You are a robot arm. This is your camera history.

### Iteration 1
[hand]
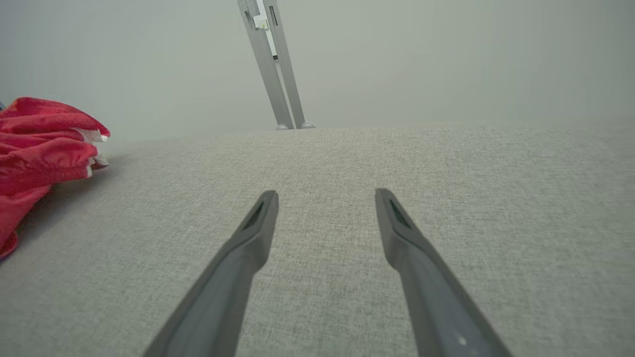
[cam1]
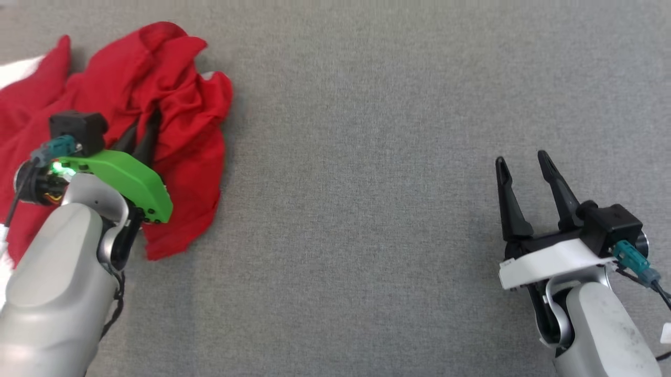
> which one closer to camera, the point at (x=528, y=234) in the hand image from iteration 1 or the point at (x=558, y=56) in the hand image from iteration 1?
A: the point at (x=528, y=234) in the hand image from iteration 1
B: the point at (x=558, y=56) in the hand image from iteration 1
A

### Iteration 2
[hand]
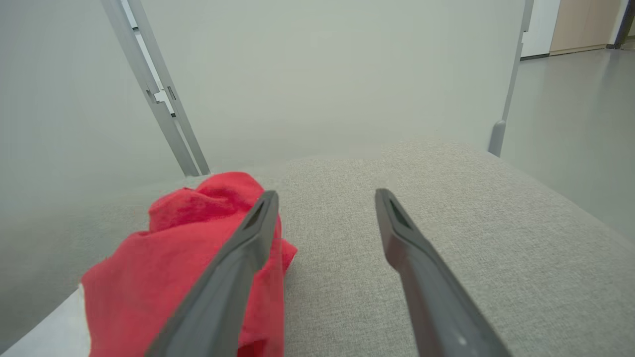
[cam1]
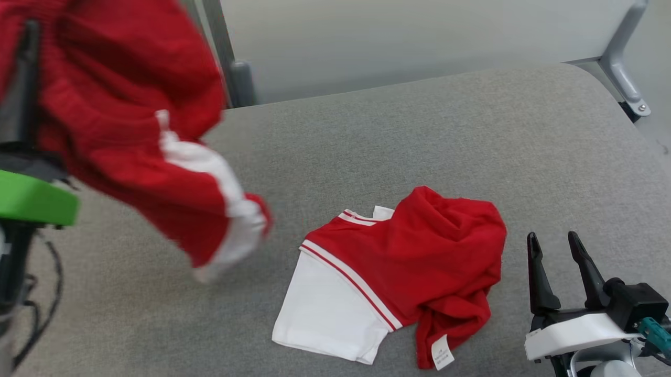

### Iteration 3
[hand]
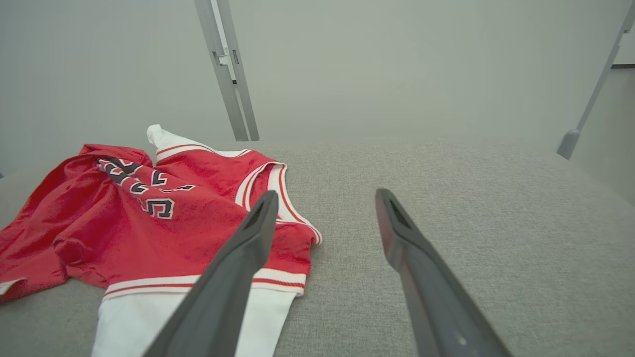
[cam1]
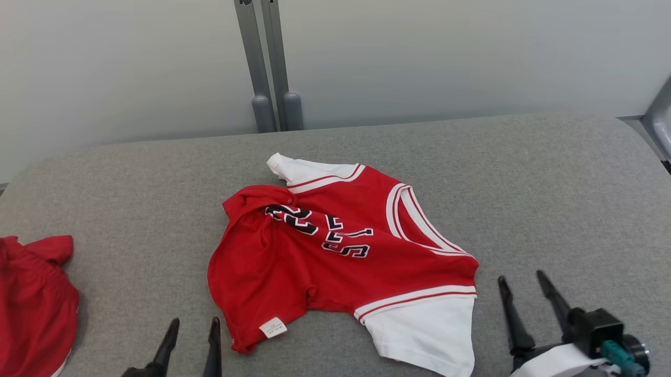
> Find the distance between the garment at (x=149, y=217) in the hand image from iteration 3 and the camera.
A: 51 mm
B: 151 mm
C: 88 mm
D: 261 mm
D
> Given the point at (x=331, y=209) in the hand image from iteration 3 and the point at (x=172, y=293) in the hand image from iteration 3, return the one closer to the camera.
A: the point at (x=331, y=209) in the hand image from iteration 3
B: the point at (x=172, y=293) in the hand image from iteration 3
B
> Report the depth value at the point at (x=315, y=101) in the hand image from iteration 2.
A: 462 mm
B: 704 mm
B
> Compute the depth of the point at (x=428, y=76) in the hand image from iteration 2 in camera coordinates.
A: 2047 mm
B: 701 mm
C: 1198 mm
B
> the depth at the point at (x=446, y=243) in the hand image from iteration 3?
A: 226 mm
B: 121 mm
A
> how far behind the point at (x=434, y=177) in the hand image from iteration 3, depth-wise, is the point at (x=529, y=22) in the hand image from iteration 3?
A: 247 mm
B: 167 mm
A
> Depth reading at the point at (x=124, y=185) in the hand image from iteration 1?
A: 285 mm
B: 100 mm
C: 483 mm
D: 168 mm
A
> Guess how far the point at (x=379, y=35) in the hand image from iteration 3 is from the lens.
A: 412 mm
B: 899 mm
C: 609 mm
C
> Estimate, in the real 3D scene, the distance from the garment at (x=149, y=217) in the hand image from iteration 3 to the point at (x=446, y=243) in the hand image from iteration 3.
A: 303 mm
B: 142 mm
A
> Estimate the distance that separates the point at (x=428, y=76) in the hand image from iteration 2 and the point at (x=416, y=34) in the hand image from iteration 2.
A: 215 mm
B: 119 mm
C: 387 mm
B
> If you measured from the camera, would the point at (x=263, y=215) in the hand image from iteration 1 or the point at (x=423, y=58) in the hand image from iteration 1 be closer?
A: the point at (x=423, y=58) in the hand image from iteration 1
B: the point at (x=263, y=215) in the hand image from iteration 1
B
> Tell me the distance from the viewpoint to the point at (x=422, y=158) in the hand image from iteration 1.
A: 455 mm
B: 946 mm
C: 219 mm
C
